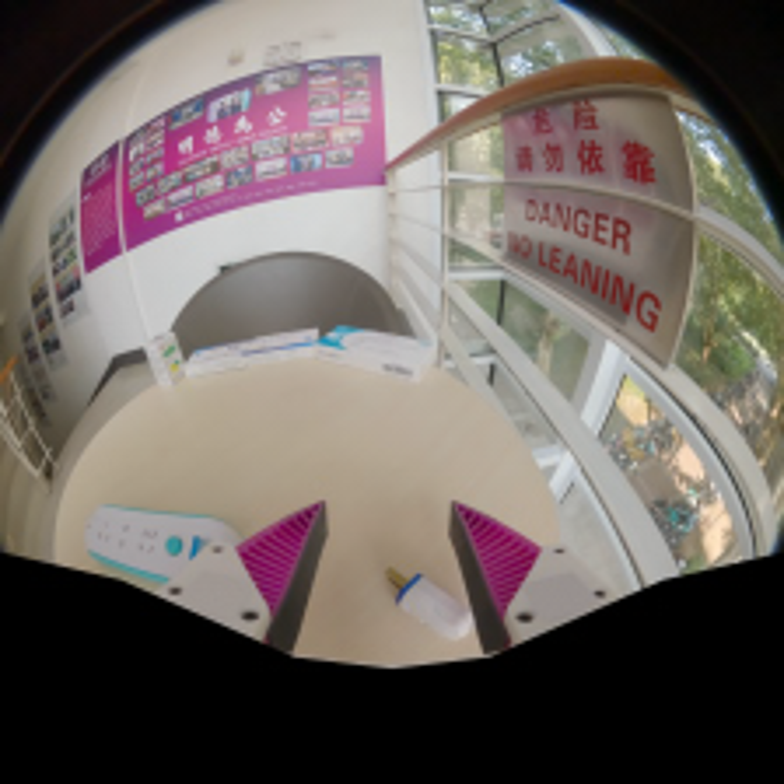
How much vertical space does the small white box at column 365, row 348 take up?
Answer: 2.3 cm.
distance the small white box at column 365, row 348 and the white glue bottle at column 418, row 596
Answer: 30.3 cm.
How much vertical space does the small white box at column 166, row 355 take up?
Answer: 6.8 cm.
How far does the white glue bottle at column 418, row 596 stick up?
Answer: 2.0 cm.
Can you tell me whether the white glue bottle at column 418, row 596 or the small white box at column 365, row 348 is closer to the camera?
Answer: The white glue bottle.
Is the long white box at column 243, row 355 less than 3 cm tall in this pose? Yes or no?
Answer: Yes.
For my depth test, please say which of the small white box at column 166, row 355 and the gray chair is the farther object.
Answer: The gray chair.
